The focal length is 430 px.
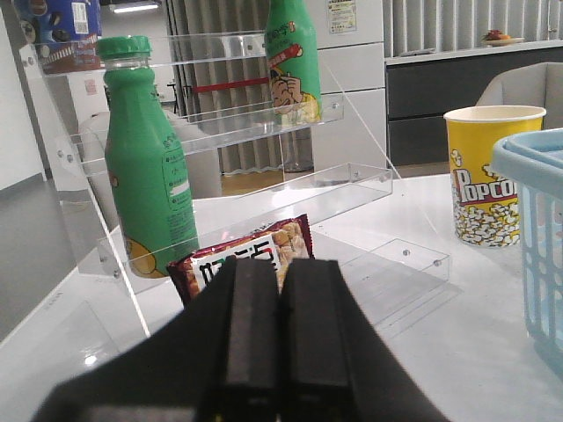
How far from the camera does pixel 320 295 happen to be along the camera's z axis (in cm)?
9.5

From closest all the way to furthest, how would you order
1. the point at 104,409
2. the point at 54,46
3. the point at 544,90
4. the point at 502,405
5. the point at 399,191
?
the point at 104,409 < the point at 502,405 < the point at 54,46 < the point at 399,191 < the point at 544,90

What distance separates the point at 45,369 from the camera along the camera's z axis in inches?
17.23

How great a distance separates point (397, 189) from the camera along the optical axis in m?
0.876

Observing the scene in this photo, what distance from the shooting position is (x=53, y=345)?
1.571ft

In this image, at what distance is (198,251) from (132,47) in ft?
0.561

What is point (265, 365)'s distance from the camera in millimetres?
76

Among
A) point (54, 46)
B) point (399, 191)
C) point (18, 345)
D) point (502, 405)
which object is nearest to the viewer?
point (502, 405)

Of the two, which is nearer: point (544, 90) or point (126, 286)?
point (126, 286)

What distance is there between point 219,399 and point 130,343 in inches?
17.26

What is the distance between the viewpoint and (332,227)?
72.0 centimetres

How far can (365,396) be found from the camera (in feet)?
0.220

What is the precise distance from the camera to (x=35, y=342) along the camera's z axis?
1.590 feet

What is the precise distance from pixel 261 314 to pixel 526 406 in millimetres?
338

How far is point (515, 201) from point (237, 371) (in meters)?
0.575

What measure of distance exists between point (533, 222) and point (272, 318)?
0.327 m

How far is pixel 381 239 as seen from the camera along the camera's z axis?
2.138ft

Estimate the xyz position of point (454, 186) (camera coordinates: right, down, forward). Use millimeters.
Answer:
(239, -7, 601)

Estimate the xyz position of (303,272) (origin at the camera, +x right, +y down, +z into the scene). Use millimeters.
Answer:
(5, 20, 105)

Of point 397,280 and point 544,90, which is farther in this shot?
point 544,90

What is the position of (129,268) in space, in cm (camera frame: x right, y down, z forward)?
(-13.7, 6.9, 39.1)

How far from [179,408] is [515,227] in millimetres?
606
